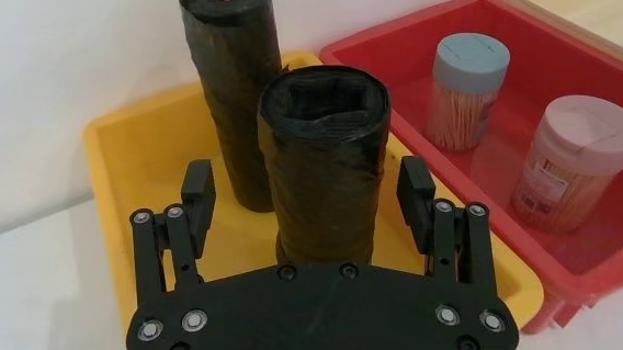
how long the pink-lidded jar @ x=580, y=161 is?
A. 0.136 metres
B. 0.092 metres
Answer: B.
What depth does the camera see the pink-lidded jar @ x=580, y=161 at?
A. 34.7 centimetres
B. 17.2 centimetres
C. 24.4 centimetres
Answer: C.
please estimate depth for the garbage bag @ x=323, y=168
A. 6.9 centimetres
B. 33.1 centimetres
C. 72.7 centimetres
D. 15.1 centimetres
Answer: D.
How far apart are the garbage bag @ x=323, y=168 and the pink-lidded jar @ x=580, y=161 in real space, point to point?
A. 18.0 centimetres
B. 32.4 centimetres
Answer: A.
